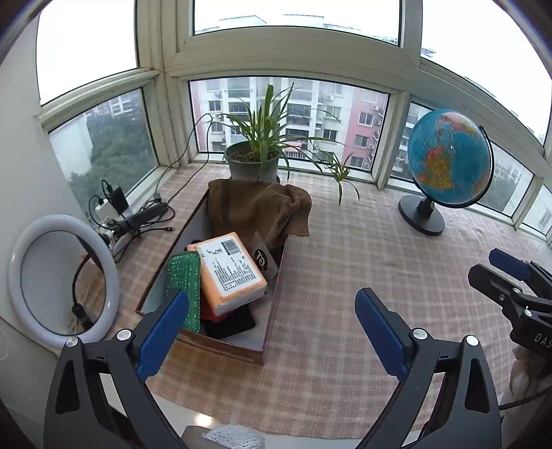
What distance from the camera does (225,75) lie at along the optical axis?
1.622 feet

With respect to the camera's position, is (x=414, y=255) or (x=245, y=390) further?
(x=414, y=255)

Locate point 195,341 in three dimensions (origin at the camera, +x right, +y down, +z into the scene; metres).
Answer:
(-0.113, 0.165, 0.268)

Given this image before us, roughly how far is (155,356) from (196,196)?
0.564 metres

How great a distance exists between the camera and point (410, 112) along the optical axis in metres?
0.460

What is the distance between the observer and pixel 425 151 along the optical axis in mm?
365

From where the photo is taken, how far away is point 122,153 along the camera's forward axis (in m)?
0.488

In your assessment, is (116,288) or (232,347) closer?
(232,347)

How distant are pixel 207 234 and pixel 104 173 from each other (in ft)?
1.181

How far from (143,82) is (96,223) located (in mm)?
431

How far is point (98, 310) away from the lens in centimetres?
31.5

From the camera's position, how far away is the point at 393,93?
0.433 metres

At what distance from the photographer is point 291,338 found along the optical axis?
1.046 feet

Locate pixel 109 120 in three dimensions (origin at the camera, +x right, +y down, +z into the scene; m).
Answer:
(-0.445, -0.298, 0.395)

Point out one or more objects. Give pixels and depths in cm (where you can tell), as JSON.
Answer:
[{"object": "long brown box", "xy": [266, 332]}, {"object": "brown towel", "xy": [255, 211], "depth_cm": 38.7}, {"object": "checked cloth", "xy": [345, 294], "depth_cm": 37.8}, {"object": "potted plant", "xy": [255, 162]}, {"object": "globe", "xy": [449, 162], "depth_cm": 32.1}, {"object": "green scrubber", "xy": [185, 287]}]

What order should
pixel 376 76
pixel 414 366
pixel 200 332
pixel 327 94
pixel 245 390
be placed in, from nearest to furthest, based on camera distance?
pixel 414 366 < pixel 245 390 < pixel 200 332 < pixel 376 76 < pixel 327 94

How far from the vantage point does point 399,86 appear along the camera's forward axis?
39.5 centimetres

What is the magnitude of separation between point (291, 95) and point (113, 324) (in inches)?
28.87
